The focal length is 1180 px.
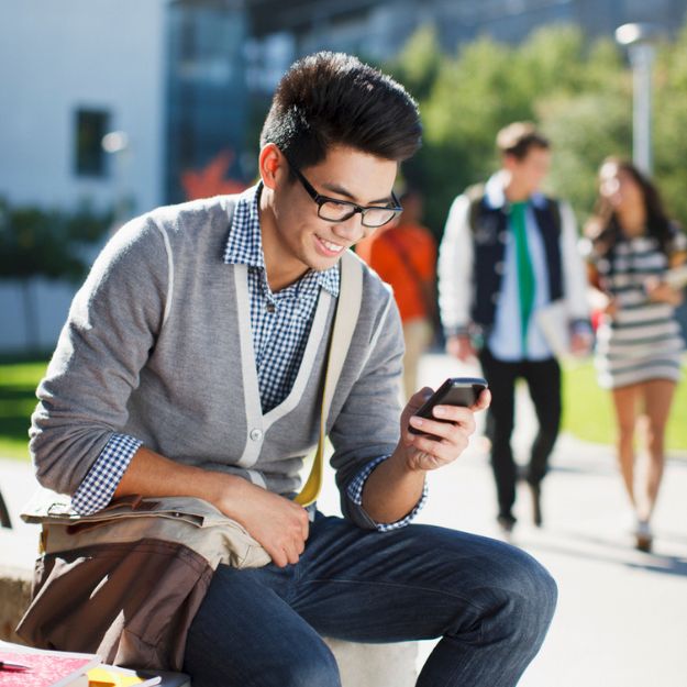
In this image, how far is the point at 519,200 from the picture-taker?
6.79m

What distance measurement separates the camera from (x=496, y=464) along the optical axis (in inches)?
265

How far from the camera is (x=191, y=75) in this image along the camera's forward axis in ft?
144

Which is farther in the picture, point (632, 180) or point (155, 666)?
point (632, 180)

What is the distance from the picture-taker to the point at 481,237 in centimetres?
678

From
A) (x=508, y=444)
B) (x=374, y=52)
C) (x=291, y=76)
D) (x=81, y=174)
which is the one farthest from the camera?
(x=374, y=52)

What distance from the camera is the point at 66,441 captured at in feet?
8.42

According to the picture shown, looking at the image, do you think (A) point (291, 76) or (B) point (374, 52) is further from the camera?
(B) point (374, 52)

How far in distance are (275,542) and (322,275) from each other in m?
0.70

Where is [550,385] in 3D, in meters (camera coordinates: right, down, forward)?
(1.18, 0.24, 6.69)

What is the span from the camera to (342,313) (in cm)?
297

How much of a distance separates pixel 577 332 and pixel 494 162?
35.3 m

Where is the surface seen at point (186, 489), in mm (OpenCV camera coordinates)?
(-350, 326, 2621)

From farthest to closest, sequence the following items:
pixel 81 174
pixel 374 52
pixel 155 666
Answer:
pixel 374 52 → pixel 81 174 → pixel 155 666

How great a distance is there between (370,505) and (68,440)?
0.77m

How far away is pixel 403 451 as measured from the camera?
9.13 feet

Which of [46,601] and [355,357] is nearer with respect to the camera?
[46,601]

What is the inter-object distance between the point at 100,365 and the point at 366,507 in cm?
77

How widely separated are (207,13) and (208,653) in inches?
1752

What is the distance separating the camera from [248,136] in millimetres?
45000

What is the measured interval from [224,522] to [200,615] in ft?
0.70

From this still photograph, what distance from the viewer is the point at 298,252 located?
9.48ft

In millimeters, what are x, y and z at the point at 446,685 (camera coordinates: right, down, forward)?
(234, 776, 2668)
